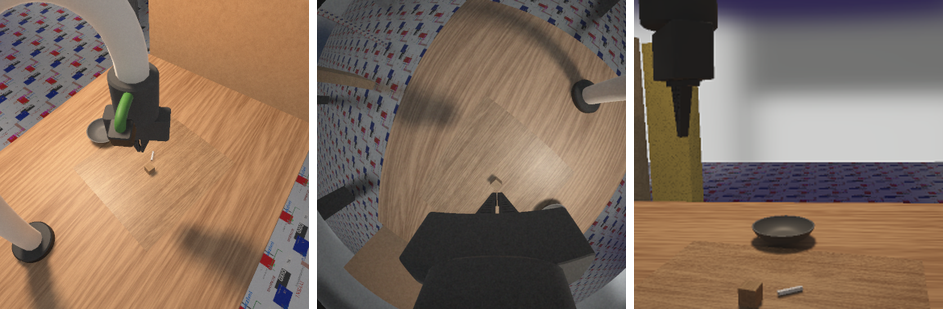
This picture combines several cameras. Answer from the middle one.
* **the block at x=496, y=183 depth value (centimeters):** 32.5
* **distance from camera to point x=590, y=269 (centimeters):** 112.5
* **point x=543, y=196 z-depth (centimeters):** 33.2
